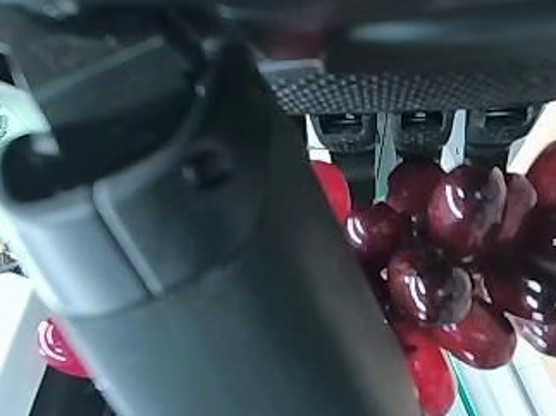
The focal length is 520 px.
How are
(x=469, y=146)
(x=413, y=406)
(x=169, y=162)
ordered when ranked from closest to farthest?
(x=169, y=162) < (x=413, y=406) < (x=469, y=146)

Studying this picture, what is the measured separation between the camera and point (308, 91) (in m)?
0.087

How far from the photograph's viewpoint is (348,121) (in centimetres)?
12.1

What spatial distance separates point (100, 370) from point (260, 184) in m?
0.030

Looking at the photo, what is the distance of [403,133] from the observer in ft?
0.435

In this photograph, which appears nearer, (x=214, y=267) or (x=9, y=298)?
(x=214, y=267)

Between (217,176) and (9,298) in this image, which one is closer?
(217,176)

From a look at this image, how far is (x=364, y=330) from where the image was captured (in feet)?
0.234

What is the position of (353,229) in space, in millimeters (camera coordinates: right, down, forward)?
(20, 5, 134)

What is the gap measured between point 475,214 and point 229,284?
0.075 meters

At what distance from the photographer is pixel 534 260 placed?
0.371 feet

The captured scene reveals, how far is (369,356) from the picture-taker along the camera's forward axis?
0.071 m

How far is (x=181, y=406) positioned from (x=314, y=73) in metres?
0.048

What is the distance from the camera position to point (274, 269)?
63 millimetres

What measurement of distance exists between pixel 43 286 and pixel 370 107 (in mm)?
59

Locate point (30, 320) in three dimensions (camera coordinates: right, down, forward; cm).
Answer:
(-7.7, 3.6, 17.1)

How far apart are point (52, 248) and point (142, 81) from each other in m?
0.020

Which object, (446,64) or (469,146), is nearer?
(446,64)

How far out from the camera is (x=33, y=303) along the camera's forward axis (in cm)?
17.5

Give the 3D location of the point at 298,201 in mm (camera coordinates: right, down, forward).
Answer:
(3, -1, 65)

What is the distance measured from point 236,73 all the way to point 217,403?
0.040m

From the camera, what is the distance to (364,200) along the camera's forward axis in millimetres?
143

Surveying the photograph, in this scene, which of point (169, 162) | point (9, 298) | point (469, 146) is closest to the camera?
point (169, 162)
